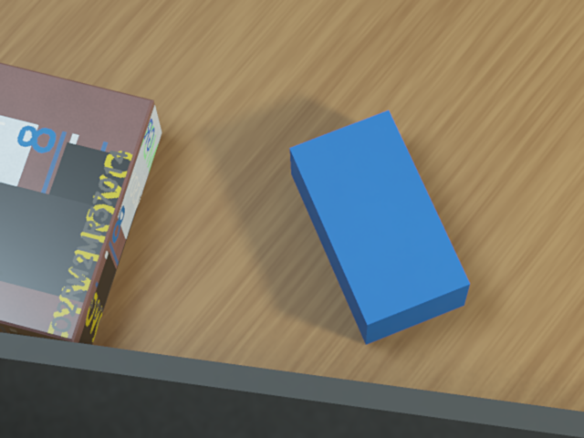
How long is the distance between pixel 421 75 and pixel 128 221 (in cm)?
11.8

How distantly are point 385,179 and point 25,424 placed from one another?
0.470 feet

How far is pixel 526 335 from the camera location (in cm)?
54.4

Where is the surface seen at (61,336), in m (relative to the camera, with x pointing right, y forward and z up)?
(-0.074, 0.517, -0.038)

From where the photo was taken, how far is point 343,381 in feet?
1.367

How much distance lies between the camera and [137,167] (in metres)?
0.546

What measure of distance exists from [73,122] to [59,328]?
0.237 feet

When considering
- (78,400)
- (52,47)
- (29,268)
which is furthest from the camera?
(52,47)

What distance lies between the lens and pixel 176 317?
54.9 centimetres

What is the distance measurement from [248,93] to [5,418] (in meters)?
0.152

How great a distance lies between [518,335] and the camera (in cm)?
54.4

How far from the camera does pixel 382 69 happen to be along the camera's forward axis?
57.9cm

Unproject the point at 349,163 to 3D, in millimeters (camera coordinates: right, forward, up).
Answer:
(19, 541, 19)

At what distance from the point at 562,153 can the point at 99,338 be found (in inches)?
6.86

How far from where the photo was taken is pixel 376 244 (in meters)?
0.531

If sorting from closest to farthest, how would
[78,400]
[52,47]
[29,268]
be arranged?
[78,400]
[29,268]
[52,47]

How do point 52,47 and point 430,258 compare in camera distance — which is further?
point 52,47

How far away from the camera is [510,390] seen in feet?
1.764

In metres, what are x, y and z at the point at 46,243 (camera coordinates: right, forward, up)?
(-0.080, 0.527, -0.008)

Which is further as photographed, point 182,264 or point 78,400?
point 182,264

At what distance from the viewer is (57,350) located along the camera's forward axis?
0.421m
